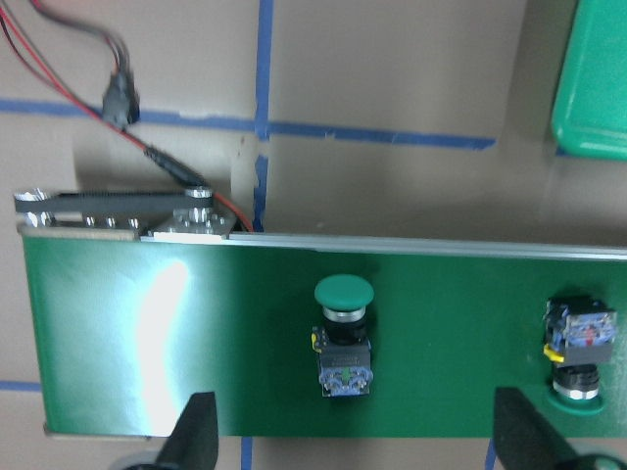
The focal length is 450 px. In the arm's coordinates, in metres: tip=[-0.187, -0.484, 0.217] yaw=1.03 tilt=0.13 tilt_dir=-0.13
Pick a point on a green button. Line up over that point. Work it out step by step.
Green button: pixel (343, 293)
Going straight down, the gripper lands at: (324, 271)
Gap right in the picture: about 0.012 m
Gap up in the picture: about -0.014 m
Picture right, in the arm's axes = (cos(yaw), sin(yaw)) = (cos(1.03), sin(1.03)) = (0.515, 0.857)
Picture up, in the arm's axes = (-sin(yaw), cos(yaw)) = (-0.857, 0.515)
Move = gap right * picture right + gap up * picture up = 0.012 * (0.515, 0.857) + (-0.014) * (-0.857, 0.515) = (0.018, 0.003) m
Goal = tip + move = (-0.187, -0.484) + (0.018, 0.003) = (-0.169, -0.481) m
Distance to move = sqrt(0.018^2 + 0.003^2) = 0.018 m
Already lined up (within 0.02 m)? 0.018 < 0.02, so yes
